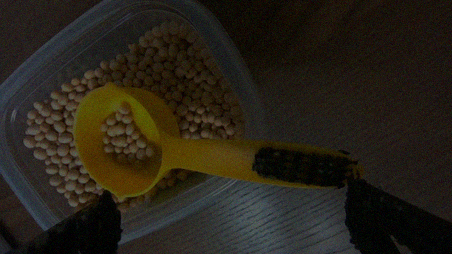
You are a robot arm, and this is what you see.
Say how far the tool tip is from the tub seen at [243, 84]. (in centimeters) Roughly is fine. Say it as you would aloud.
six centimetres
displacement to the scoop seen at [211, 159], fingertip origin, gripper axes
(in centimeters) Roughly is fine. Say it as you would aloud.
one centimetre to the left / one centimetre up / three centimetres forward
